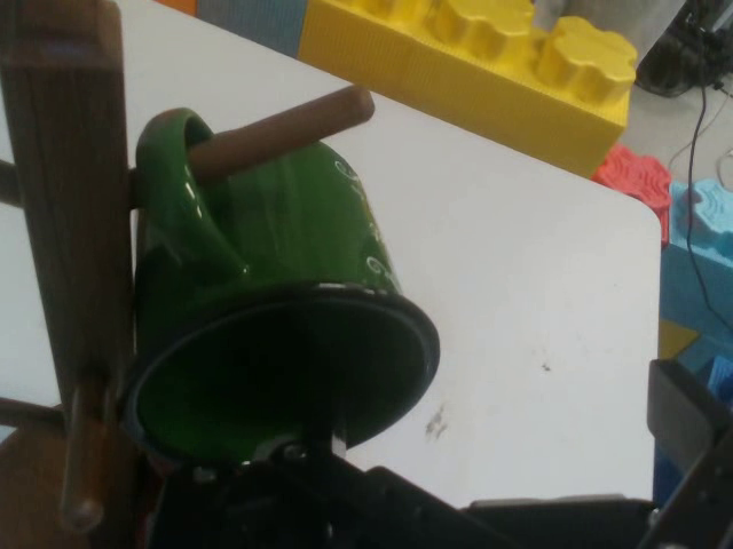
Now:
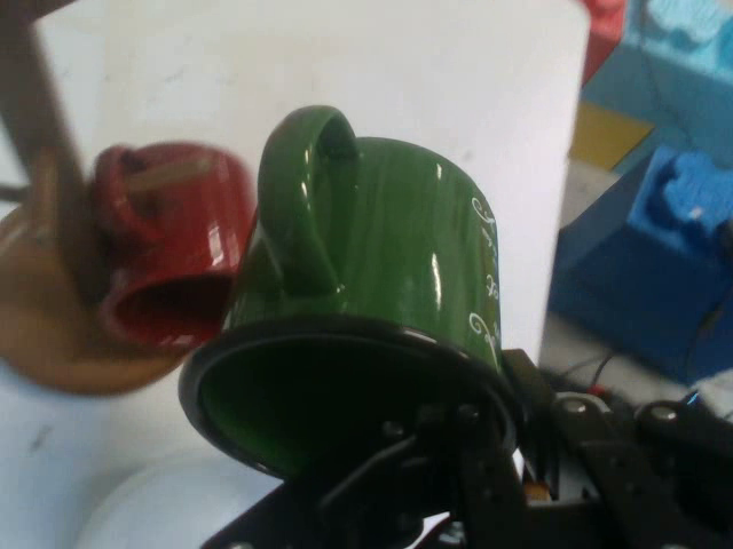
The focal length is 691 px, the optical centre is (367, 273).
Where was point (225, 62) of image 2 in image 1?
hidden
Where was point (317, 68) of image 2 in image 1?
hidden
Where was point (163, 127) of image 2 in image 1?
hidden
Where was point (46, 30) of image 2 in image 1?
hidden
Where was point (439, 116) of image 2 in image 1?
[512, 315]
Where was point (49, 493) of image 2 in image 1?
out of view
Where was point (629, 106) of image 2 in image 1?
[675, 308]
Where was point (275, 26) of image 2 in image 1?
hidden
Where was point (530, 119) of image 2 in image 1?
[612, 324]
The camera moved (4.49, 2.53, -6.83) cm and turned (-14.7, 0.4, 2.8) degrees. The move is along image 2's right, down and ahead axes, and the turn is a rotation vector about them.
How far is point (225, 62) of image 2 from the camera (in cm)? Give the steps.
Same point in image 1: hidden, so can't triangulate
Estimated depth ~ 55.9 cm
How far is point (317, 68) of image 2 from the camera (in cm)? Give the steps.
Same point in image 1: hidden, so can't triangulate
Estimated depth ~ 57.8 cm
